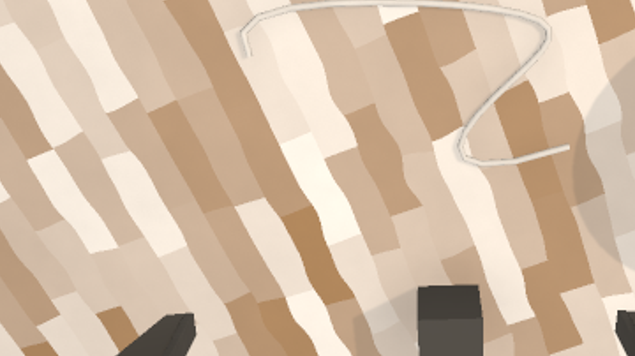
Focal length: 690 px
In the gripper's forward direction, the gap from the tips to the block measures 8.9in.
Straight-line range from the fingertips to pixel (268,182): 11.3in.
The end effector points straight at the block after shifting 1.1in to the right and 5.8in down.
